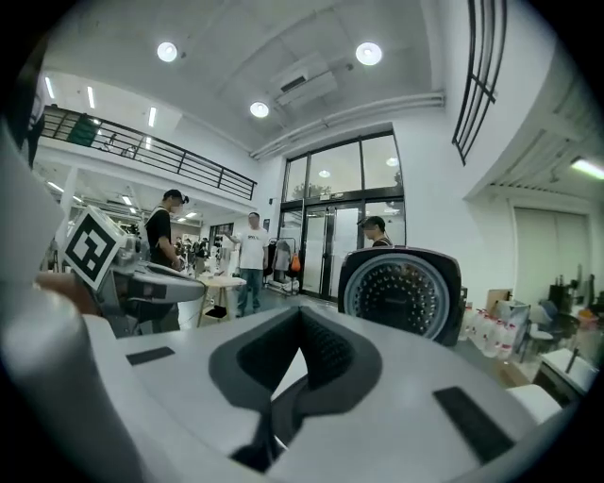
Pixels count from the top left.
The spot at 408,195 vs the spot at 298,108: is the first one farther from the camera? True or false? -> false
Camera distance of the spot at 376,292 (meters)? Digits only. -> 0.30
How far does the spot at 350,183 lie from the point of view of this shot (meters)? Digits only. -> 3.45
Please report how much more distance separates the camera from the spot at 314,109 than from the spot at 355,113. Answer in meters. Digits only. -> 0.58
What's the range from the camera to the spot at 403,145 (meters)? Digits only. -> 2.50
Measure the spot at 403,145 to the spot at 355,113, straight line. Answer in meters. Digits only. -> 1.51
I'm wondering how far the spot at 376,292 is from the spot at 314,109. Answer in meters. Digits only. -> 5.11
